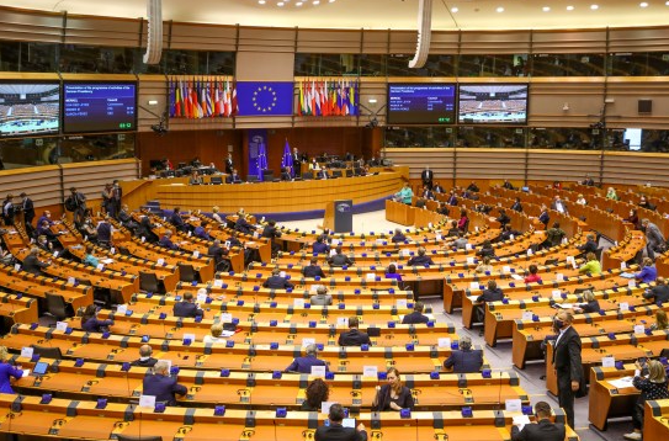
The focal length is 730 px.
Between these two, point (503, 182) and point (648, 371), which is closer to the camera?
point (648, 371)

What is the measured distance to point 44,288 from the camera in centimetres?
1673

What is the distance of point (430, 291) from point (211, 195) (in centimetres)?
1350

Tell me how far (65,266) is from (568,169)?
2467 cm

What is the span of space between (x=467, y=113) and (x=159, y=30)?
15686 millimetres

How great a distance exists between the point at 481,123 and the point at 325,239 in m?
16.6

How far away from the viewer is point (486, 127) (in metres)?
36.2

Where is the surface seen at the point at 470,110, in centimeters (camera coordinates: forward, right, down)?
(3554, 658, -535)

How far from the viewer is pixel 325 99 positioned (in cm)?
3433

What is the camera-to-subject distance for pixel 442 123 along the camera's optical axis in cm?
3569

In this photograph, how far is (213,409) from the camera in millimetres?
9412

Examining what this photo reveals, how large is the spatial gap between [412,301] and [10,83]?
18.5 m

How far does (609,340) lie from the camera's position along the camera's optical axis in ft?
40.3

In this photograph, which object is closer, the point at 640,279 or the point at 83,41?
the point at 640,279

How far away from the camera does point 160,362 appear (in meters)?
9.89

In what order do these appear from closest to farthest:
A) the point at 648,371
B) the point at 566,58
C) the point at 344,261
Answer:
1. the point at 648,371
2. the point at 344,261
3. the point at 566,58

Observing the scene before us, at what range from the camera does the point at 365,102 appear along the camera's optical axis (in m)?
35.5

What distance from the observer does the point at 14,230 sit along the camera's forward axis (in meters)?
23.8

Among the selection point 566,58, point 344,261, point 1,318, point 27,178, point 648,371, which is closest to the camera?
point 648,371

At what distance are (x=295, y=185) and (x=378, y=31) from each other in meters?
9.64

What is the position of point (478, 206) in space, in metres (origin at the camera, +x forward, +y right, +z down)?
(28.06, 5.55, -0.54)

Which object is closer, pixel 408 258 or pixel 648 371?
pixel 648 371

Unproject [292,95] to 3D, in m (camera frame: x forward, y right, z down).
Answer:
(34.00, -1.92, -5.76)
